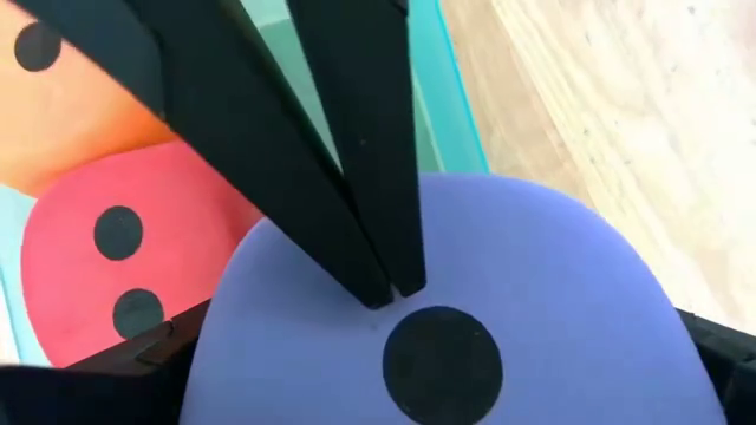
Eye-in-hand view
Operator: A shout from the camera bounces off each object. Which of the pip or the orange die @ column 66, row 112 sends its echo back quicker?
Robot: the pip
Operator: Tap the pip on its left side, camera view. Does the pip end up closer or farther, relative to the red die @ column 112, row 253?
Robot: farther
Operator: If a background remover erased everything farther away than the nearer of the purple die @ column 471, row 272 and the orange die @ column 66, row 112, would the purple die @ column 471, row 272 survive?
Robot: yes
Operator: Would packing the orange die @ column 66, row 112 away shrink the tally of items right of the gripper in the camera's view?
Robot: no
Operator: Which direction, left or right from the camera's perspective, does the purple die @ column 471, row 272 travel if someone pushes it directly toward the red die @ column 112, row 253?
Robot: left
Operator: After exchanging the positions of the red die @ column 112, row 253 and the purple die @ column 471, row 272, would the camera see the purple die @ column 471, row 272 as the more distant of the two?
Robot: yes
